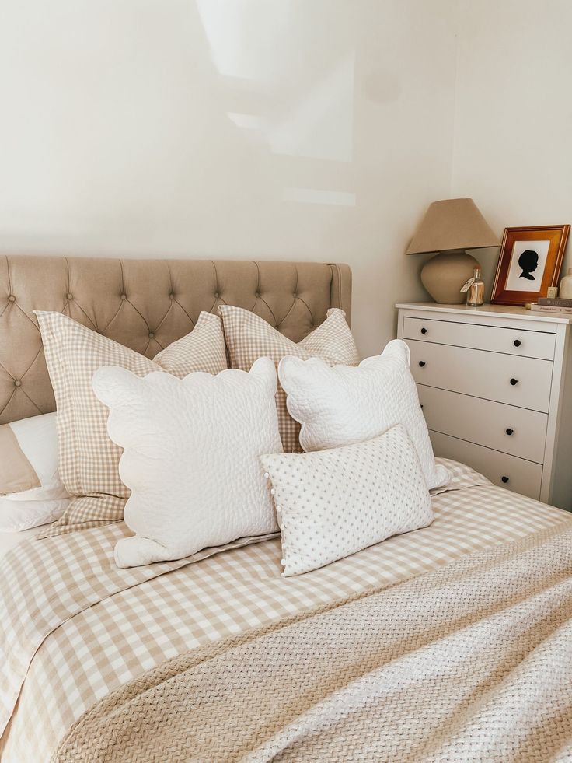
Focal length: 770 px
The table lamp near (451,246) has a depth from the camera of 3.2 metres.
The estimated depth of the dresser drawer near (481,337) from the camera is 3.0 metres.
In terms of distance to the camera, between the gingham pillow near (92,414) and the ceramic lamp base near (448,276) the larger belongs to the ceramic lamp base.
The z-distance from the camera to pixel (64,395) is 2.2 metres.
